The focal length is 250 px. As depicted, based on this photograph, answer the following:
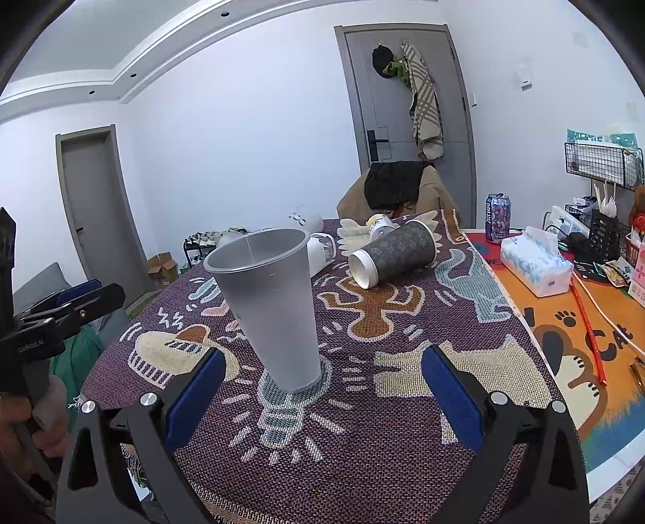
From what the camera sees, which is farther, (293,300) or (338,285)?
(338,285)

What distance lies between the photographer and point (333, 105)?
149.7 centimetres

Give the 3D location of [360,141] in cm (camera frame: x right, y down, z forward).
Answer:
(27.2, -97.5, 159.2)

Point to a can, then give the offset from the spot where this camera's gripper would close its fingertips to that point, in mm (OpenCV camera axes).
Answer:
(497,218), offset (395, -167, 319)

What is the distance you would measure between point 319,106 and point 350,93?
0.820ft

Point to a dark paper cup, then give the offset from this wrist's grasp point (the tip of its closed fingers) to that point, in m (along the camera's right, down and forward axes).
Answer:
[392, 251], offset (0.106, -0.074, 0.239)

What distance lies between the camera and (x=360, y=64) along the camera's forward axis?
1290 mm

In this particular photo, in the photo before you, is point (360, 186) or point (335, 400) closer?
point (335, 400)

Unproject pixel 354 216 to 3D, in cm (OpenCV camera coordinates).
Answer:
(15.5, -28.9, 117.1)

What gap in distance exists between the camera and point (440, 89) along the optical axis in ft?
4.122

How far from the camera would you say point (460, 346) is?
0.243 m

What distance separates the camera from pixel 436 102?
1.253 metres

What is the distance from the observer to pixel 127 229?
2081 mm

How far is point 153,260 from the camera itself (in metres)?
2.415

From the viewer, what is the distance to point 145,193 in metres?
2.080

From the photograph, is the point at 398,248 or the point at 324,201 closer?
the point at 398,248

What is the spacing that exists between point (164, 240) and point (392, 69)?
2.694 m

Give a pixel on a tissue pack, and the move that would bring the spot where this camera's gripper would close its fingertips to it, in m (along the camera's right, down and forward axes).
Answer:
[535, 267], offset (0.333, -0.051, 0.151)

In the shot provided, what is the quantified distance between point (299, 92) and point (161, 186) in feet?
5.362

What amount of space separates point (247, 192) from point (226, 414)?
6.524 feet
